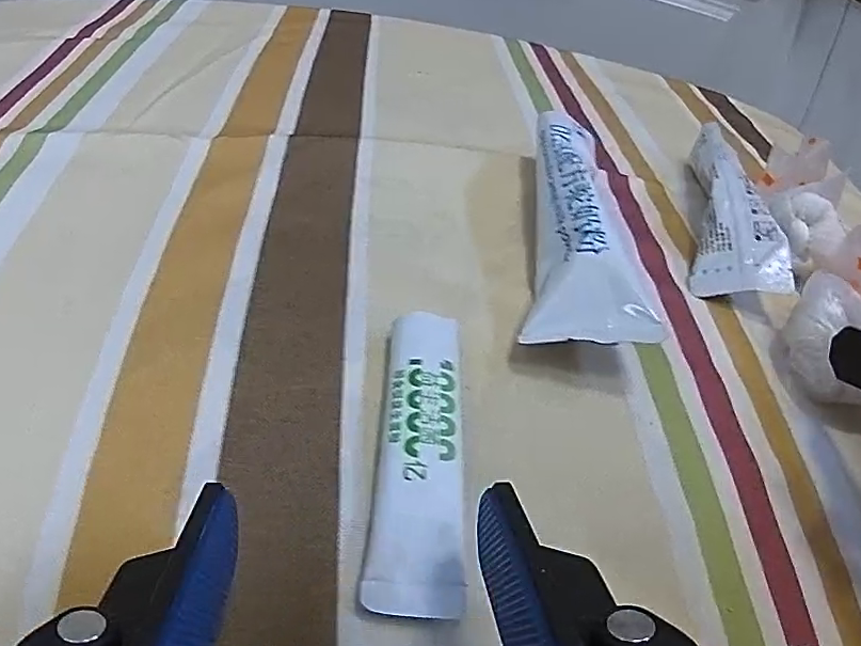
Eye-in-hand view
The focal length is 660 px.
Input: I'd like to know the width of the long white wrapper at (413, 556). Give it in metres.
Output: 0.021
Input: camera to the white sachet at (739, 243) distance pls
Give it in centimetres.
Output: 22.8
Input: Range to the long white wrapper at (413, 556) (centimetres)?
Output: 14.2
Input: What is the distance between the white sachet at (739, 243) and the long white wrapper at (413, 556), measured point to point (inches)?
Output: 7.3
